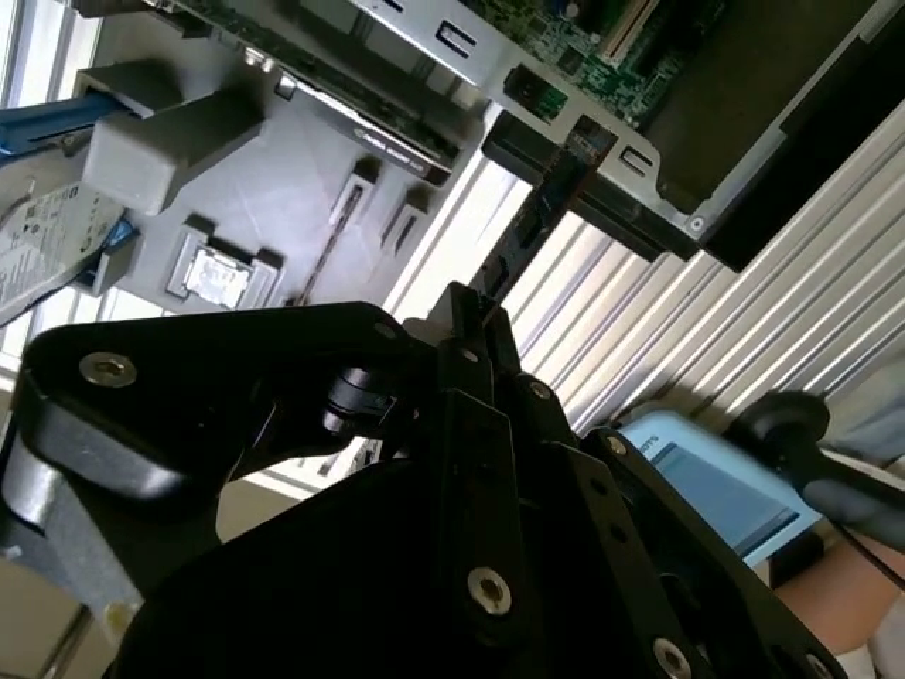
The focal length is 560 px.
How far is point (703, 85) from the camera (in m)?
0.277
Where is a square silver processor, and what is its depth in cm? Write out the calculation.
Pixel: (218, 279)
Endpoints: (190, 266), (244, 291)
Size in pixels = √((244 - 190)² + (291 - 266)²) = 60 px
Real size ≈ 3.7 cm
Depth = focal length · real size / size in pixels = 560 · 3.7 / 60 = 34.5 cm
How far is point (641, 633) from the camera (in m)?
0.063
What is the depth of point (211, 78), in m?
0.315
